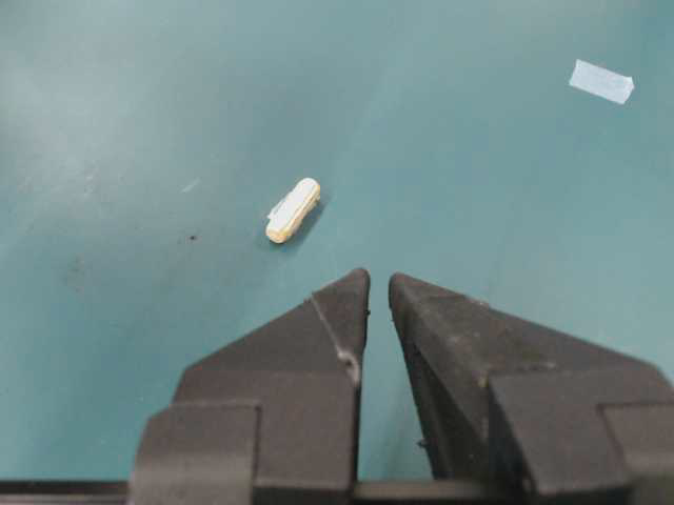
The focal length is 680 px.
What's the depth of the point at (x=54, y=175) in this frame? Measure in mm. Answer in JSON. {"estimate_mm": 215}
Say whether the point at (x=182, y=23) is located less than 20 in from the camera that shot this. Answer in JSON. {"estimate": true}
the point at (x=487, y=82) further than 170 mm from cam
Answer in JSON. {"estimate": true}
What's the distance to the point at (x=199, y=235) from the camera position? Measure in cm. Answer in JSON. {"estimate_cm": 21.4}
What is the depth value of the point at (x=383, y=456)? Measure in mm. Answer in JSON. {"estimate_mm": 188}
